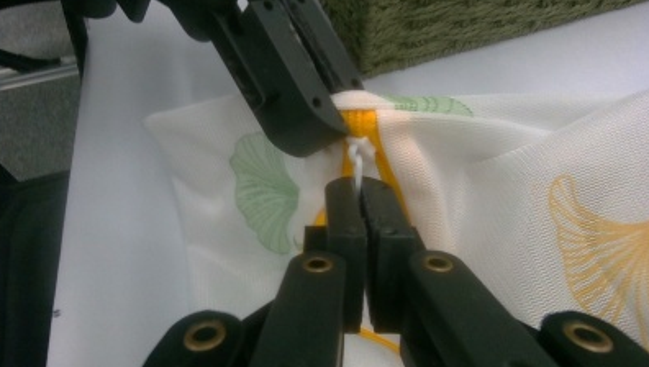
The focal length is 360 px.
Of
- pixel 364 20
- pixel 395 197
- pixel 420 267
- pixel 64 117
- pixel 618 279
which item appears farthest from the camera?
pixel 64 117

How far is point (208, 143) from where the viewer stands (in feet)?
0.584

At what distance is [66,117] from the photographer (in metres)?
1.031

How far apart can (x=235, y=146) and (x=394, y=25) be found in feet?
0.346

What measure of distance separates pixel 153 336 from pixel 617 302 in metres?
0.188

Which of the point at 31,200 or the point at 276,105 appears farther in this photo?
the point at 31,200

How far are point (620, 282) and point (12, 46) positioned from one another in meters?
1.669

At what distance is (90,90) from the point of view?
21.6 cm

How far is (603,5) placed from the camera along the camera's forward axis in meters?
0.228

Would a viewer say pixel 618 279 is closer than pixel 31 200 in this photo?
Yes

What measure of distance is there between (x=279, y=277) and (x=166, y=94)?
0.441ft

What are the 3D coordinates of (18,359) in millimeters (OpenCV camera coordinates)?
(-185, 106, 214)

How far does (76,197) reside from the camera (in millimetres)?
180

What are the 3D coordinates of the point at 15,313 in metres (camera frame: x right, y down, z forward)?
(-0.199, 0.084, 0.228)

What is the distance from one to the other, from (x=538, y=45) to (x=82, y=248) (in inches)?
11.05

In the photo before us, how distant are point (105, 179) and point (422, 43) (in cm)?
18.9

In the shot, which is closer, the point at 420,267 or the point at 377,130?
the point at 420,267

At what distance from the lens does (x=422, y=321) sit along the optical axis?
0.210 ft

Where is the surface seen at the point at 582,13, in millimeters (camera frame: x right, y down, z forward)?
(166, -109, 228)

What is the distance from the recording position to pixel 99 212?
0.573ft

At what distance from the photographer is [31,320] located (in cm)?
22.5

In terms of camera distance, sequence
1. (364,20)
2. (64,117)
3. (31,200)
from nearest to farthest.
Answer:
(364,20), (31,200), (64,117)

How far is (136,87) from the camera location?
0.708ft
